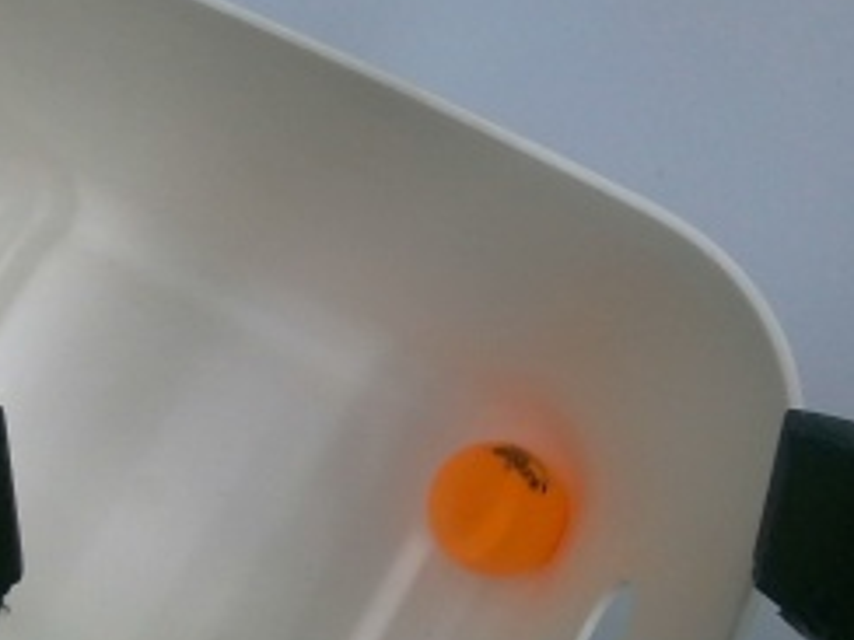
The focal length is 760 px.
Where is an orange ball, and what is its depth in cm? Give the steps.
Location: (502, 505)
Endpoints: (429, 489), (573, 531)
Size in the image = sqrt((573 - 429)^2 + (531 - 489)^2) = 150 px
Physical size ≈ 4.5 cm
Distance from the camera = focal length * physical size / size in the image = 760 * 4.5 / 150 = 22.8 cm
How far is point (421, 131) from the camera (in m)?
0.13
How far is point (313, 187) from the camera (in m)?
0.18
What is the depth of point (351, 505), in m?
0.25
